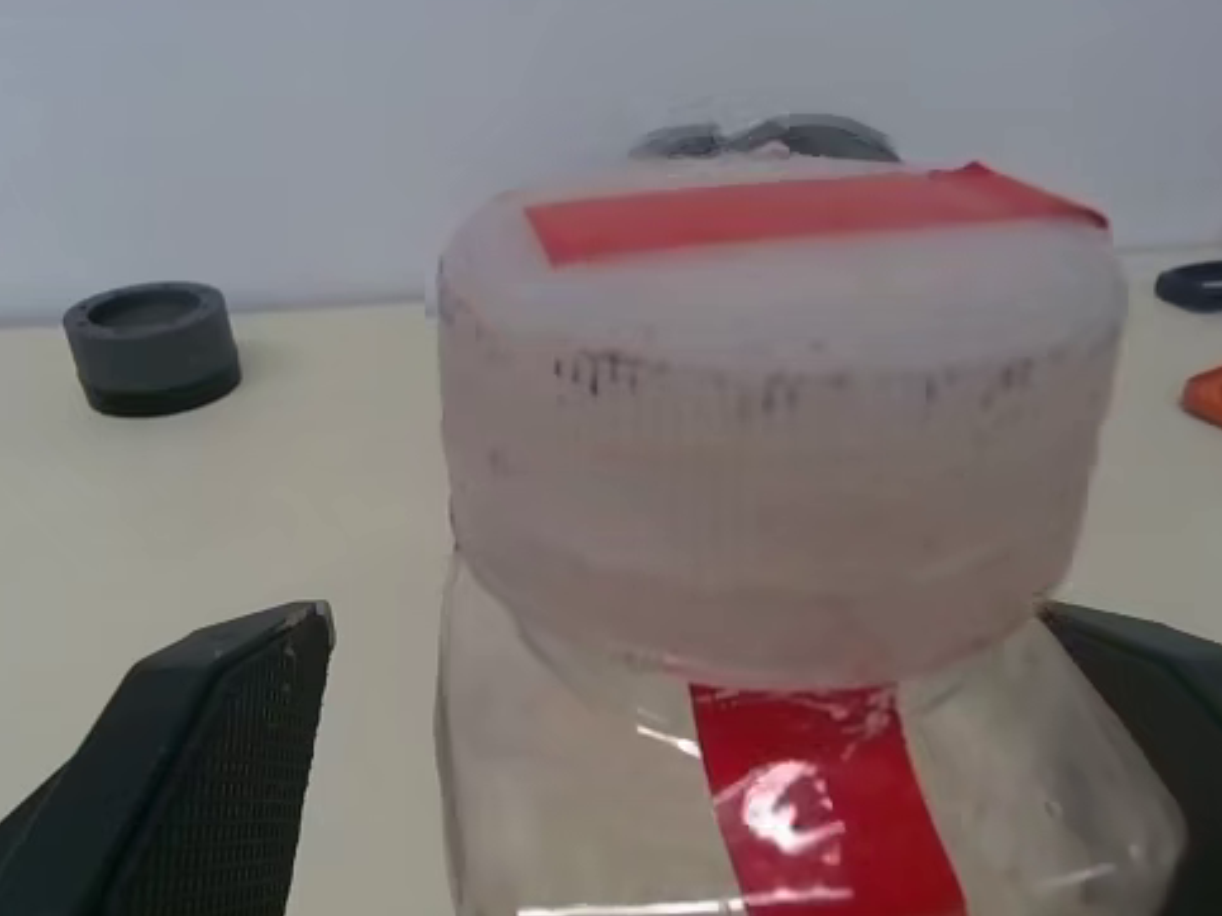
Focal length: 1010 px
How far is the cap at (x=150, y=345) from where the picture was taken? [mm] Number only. 407
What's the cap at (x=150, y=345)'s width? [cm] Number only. 6.3
